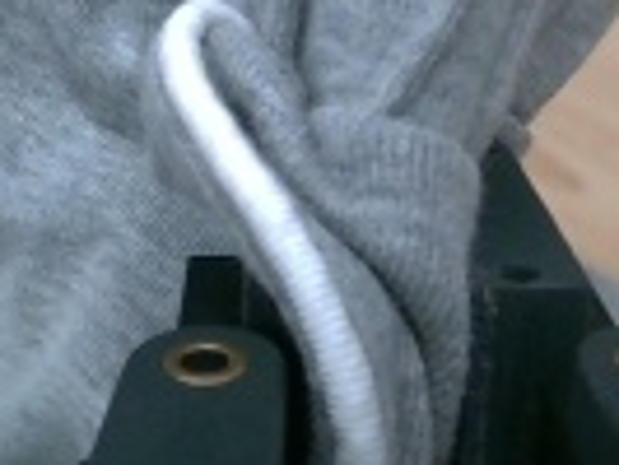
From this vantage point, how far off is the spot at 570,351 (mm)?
79 millimeters
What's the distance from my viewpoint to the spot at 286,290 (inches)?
3.1 inches
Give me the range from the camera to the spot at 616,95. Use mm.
222 millimeters
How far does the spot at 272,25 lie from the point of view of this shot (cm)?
9.0 centimeters
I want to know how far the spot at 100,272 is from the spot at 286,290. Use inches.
1.2 inches
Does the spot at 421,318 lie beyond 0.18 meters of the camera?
no
